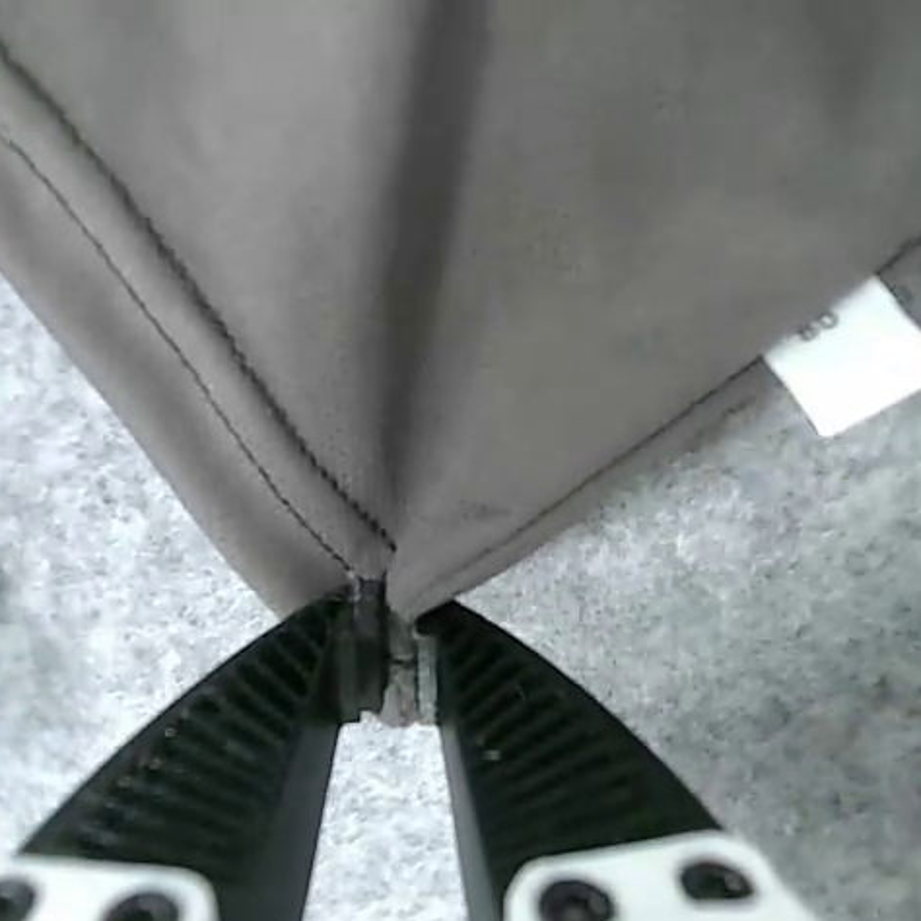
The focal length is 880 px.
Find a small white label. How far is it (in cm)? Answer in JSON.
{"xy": [853, 354], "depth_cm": 11.2}
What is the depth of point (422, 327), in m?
0.118
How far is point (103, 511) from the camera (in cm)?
13.6
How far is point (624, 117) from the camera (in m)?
0.108
